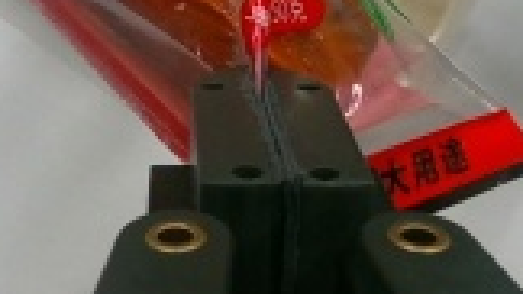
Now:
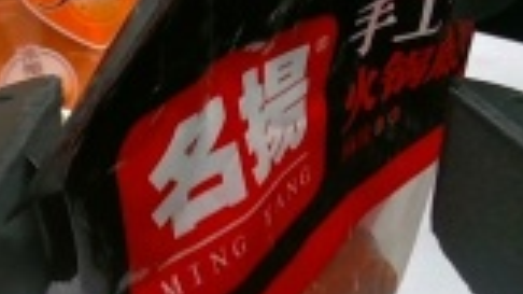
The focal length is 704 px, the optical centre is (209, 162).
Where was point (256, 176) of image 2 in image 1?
moved
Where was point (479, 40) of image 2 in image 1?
out of view
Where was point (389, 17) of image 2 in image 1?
moved
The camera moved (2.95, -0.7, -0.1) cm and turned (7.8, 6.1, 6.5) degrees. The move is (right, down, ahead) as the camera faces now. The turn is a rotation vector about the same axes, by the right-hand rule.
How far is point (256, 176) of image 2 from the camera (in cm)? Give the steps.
In image 1: it moved, so can't triangulate
Estimated depth ≈ 11.7 cm
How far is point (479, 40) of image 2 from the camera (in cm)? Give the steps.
In image 1: out of view, so can't triangulate
Estimated depth ≈ 46.4 cm
